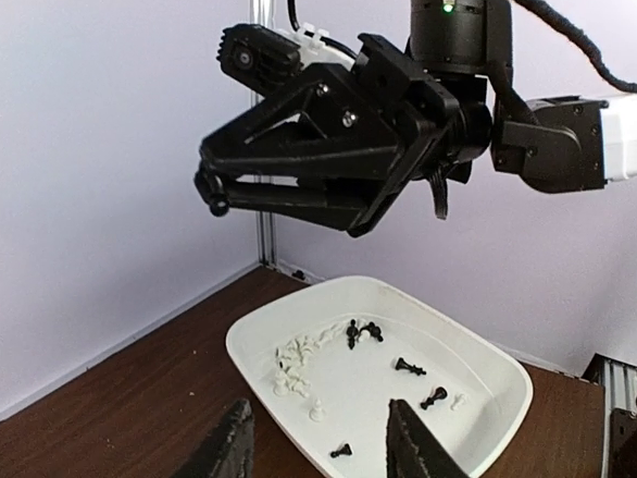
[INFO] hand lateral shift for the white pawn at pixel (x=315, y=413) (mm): left 6
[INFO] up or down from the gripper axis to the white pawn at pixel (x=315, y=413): down
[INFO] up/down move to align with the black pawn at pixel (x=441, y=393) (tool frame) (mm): down 295
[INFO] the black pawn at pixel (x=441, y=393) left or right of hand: right
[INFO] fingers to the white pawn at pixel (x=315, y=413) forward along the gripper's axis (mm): 230
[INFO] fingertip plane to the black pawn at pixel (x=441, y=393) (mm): 246
